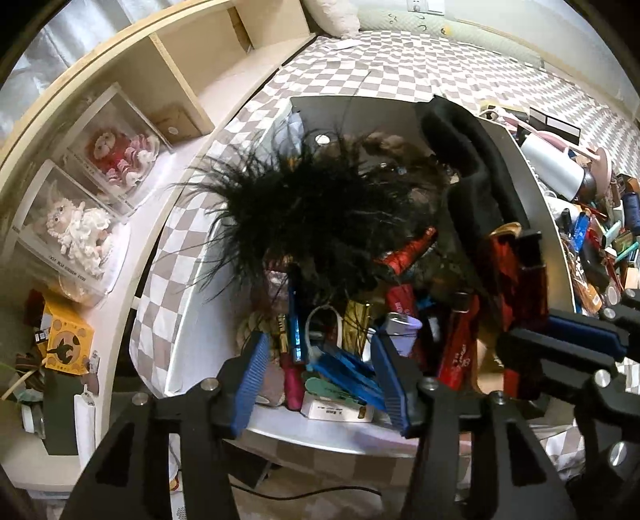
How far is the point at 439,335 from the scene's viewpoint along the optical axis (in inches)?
5.32

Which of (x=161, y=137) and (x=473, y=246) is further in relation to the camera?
(x=161, y=137)

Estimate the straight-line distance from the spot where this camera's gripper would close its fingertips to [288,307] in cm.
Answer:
6.3

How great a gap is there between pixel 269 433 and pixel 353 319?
9.5cm

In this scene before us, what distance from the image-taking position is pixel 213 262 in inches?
5.89

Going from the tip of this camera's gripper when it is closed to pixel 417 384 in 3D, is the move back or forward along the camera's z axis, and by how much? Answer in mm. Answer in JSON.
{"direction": "back", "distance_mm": 56}

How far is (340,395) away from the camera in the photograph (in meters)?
0.156

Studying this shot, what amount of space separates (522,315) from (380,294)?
111 millimetres

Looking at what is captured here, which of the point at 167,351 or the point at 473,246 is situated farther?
the point at 167,351

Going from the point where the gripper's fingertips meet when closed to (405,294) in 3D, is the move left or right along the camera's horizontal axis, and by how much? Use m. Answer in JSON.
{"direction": "right", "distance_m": 0.063}

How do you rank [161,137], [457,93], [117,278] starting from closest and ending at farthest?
[117,278]
[161,137]
[457,93]

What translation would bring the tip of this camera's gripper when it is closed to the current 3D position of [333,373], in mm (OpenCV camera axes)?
(10, 28, 17)

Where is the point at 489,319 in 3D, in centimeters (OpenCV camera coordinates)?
(10.8, 2.8, 12.5)

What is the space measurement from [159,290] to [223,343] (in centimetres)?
18.5

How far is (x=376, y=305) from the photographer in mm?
174

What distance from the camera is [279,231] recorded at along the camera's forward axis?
0.106 metres

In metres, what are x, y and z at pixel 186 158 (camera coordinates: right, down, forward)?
(-0.235, -0.208, 0.359)

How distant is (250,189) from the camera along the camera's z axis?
4.14 inches

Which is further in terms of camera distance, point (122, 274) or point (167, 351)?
point (122, 274)

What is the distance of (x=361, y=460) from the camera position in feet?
0.576

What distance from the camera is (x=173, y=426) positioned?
6.0cm

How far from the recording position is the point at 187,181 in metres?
0.352

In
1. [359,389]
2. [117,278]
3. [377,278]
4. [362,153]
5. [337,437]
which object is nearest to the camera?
[337,437]

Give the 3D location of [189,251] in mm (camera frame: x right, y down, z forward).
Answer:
(-171, -31, 296)

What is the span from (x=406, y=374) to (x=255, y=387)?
6.0 centimetres

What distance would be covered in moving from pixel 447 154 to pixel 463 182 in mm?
43

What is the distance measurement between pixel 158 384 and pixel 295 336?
218 mm
